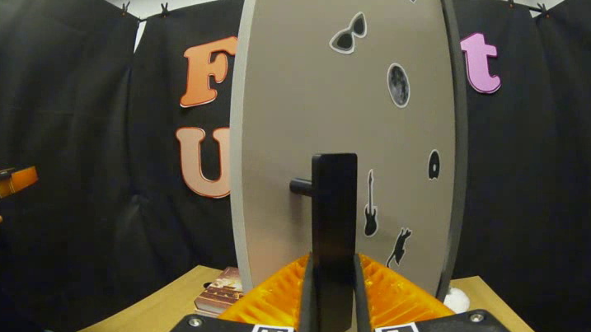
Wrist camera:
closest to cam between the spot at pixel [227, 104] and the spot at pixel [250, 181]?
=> The spot at pixel [250, 181].
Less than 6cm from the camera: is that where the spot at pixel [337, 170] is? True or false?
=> False.
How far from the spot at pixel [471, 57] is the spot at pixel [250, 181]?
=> 106.1cm.
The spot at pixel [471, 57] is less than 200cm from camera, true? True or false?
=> True.
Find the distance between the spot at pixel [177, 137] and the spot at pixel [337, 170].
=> 107.9cm.
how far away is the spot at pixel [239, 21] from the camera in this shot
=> 100.0cm.
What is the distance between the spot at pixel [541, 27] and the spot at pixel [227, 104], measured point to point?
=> 153.9cm.
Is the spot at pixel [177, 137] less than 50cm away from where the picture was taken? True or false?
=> False.
